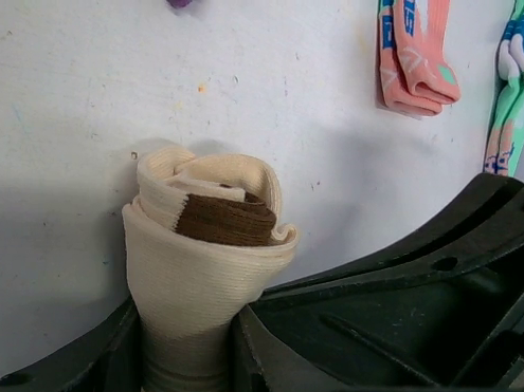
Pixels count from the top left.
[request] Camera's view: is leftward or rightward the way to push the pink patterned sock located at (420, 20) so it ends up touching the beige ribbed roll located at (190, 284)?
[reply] leftward
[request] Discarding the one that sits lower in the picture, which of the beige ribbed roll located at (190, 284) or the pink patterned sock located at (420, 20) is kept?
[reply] the pink patterned sock
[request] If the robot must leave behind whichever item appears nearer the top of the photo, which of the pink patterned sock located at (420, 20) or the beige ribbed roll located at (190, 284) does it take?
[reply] the beige ribbed roll
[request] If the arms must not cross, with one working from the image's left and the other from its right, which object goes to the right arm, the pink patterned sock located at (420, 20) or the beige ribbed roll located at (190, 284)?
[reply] the pink patterned sock
